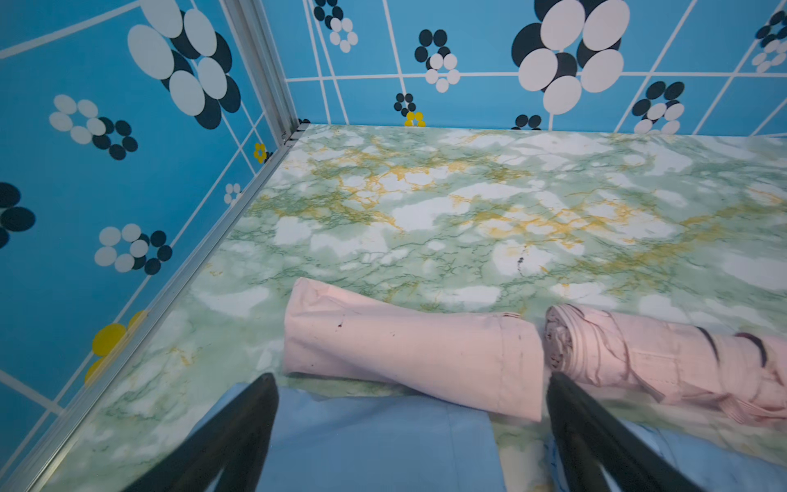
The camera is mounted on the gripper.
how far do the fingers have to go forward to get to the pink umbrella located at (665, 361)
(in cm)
around 5.7 centimetres
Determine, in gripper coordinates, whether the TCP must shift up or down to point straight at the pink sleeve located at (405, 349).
down
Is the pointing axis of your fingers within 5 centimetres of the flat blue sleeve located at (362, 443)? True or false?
false
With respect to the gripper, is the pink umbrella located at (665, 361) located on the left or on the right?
right
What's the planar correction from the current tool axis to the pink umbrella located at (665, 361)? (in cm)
right: 16.2 centimetres, then down: 5.9 centimetres
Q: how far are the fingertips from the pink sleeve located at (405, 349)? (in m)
around 0.088 metres
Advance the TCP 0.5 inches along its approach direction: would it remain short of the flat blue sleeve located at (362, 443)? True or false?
true
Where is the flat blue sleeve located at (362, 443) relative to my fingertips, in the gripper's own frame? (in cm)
left: 2.6 centimetres, then down: 8.6 centimetres, then forward: 2.7 centimetres
